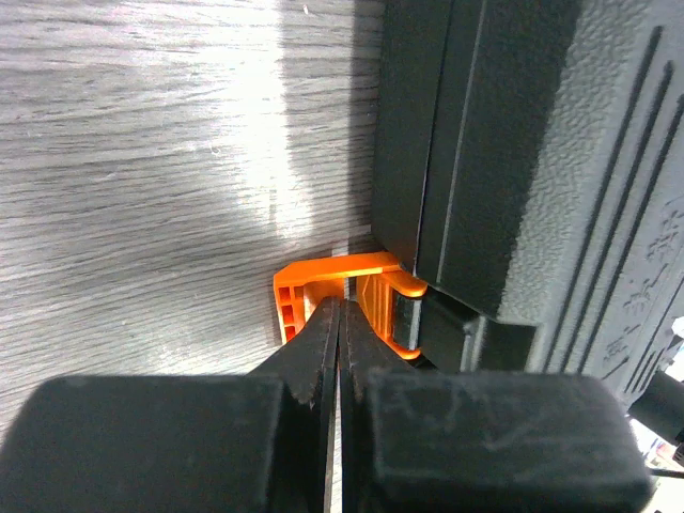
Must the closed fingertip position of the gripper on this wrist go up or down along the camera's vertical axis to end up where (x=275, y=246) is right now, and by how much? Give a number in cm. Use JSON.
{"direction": "up", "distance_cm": 2.1}

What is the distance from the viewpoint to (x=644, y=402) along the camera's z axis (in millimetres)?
444

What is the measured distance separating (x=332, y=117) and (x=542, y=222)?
0.07 metres

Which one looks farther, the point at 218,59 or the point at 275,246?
the point at 275,246

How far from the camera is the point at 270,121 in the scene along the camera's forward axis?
113 mm

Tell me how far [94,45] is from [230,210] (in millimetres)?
49

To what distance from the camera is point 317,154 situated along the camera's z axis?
0.13 meters

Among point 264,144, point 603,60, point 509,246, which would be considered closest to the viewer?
point 603,60

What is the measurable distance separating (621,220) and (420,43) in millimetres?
66

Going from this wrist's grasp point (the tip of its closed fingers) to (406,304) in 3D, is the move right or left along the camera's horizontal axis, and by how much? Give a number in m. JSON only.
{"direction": "right", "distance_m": 0.023}

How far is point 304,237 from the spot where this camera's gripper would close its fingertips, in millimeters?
28

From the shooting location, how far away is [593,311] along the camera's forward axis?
0.391 ft

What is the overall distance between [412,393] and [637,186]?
0.314 ft

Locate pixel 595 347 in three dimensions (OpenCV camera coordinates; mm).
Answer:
(82, 29, 134)

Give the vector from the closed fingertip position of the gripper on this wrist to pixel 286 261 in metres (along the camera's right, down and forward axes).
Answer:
(-0.016, -0.016, -0.012)

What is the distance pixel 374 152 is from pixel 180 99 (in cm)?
5.8

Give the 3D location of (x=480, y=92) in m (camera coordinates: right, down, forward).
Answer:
(0.029, -0.035, 0.089)

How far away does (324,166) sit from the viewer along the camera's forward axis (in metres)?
0.13

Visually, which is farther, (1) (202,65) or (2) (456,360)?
(2) (456,360)

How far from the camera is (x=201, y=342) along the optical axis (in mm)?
134

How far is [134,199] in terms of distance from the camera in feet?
0.34

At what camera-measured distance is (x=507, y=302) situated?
0.10 metres

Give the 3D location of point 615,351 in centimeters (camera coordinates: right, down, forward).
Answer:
(9.8, 3.3, 14.9)

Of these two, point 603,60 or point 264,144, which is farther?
point 264,144

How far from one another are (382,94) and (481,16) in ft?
0.13

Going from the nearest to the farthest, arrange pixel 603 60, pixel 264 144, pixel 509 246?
pixel 603 60
pixel 509 246
pixel 264 144

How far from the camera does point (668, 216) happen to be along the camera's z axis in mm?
118
